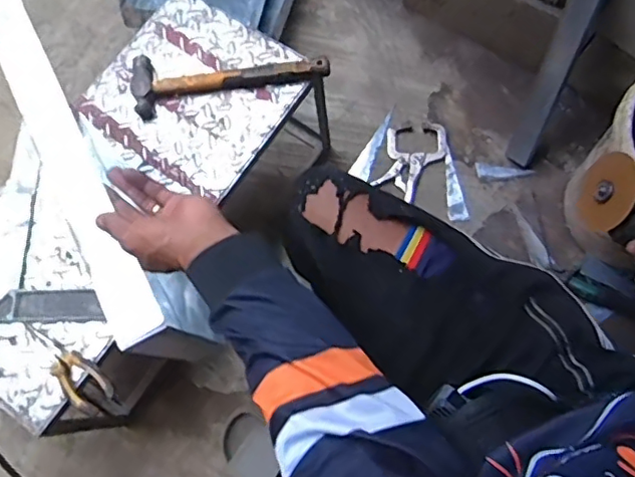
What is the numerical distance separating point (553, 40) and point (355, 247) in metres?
0.787

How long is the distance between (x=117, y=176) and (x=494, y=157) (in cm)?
84.7

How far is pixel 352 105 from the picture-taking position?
4.054ft

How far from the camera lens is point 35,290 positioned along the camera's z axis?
0.838 m

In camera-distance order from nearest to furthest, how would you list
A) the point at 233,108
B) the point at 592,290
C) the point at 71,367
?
1. the point at 71,367
2. the point at 233,108
3. the point at 592,290

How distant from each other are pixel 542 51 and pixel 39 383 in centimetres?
107.7

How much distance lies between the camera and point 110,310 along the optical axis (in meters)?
0.569

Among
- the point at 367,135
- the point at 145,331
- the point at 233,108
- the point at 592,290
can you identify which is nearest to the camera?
the point at 145,331

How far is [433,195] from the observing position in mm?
1171

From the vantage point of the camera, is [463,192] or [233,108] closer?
[233,108]

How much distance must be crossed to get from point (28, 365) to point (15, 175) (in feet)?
0.945

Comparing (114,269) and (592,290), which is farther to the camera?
(592,290)

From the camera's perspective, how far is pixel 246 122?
2.940 feet

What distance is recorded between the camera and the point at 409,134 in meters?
1.196

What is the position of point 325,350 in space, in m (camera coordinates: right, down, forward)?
(0.006, 0.084, 0.436)

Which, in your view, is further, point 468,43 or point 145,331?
point 468,43

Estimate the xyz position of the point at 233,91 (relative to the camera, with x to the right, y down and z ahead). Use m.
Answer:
(-0.135, -0.236, 0.914)

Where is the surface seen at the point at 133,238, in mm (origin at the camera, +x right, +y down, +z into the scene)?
(-167, 0, 528)

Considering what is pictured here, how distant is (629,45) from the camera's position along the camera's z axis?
3.290ft

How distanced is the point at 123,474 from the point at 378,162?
0.753 metres

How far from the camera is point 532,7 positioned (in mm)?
1064

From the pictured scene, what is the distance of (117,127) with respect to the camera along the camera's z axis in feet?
2.979

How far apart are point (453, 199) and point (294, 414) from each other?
0.839 m
